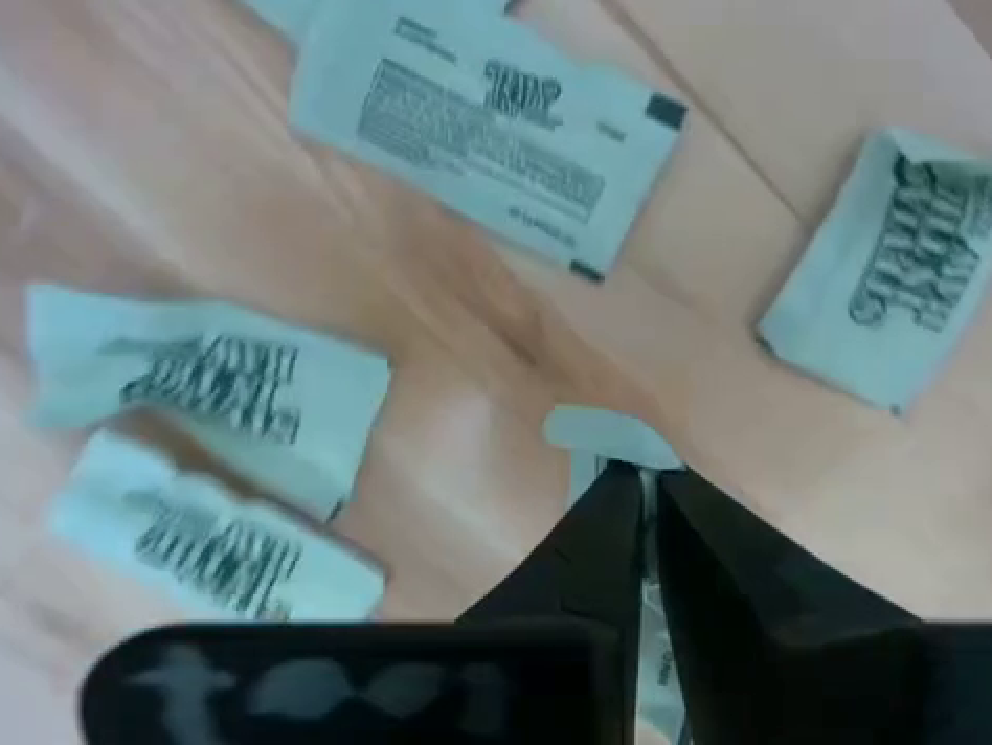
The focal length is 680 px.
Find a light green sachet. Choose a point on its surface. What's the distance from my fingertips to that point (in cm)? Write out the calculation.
Where the fingertips would meet: pixel (655, 493), depth: about 11.0 cm
Light green sachet: pixel (865, 323), depth: about 12.6 cm
Forward = object depth - fingertip depth = 12.6 - 11.0 = 1.6 cm
Right of the fingertips: about 4.1 cm
Down from the fingertips: about -2.9 cm
Distance = sqrt(forward^2 + right^2 + down^2) = sqrt(1.6^2 + 4.1^2 + (-2.9)^2) = 5.3 cm
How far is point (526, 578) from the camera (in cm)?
6.7
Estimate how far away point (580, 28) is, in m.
0.117
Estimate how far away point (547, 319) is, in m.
0.128
